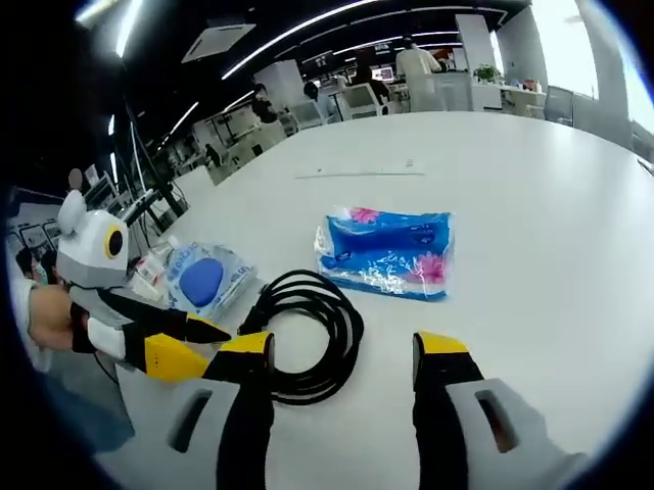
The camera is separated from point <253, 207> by 422 millimeters.
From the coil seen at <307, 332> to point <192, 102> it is 5846 millimeters.
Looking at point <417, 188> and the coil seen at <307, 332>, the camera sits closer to the coil seen at <307, 332>.
